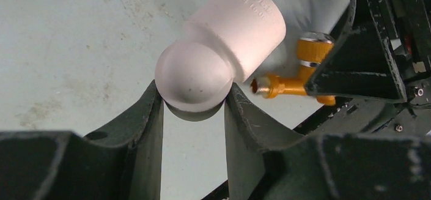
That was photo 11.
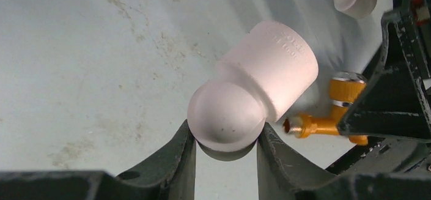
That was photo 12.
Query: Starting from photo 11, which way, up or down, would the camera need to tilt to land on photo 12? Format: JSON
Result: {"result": "up"}
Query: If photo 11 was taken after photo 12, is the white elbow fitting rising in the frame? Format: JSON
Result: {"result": "yes"}
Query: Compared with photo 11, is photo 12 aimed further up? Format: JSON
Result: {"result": "yes"}
